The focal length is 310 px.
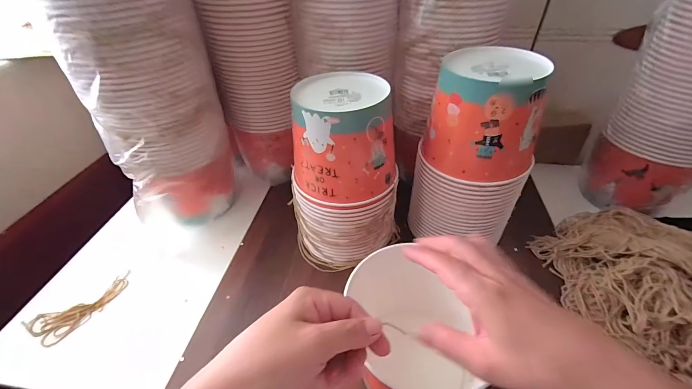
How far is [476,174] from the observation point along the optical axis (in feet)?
1.371

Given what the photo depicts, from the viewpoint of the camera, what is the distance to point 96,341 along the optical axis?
0.451 m

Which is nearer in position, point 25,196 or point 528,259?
point 528,259

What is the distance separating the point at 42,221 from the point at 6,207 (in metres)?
0.102

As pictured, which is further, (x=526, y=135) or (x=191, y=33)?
(x=191, y=33)

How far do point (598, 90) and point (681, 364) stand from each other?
46.9cm

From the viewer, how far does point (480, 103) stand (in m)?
0.368

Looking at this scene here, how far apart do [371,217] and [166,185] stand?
336mm

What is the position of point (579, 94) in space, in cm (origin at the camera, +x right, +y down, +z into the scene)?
(46.9, -20.0, 62.7)

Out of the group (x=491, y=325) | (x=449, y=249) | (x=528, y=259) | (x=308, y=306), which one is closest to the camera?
(x=491, y=325)

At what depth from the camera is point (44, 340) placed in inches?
17.68

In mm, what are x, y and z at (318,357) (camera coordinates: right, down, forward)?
(-18, 107, 204)

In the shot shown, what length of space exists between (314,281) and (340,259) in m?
0.057

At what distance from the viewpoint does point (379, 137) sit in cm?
40.4

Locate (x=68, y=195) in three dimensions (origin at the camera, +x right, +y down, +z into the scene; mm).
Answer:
(-771, 2, 871)

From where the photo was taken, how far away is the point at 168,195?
1.702 ft

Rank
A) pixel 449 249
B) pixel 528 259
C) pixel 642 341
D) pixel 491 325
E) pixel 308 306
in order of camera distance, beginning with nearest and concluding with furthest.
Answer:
pixel 491 325 < pixel 308 306 < pixel 449 249 < pixel 642 341 < pixel 528 259

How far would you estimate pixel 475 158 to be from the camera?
0.408 meters

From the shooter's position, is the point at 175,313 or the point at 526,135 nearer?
the point at 526,135

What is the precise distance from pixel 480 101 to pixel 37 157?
1018 mm

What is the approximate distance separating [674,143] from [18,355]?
1001 mm

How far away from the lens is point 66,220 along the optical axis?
0.876 metres

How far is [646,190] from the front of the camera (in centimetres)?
52.8
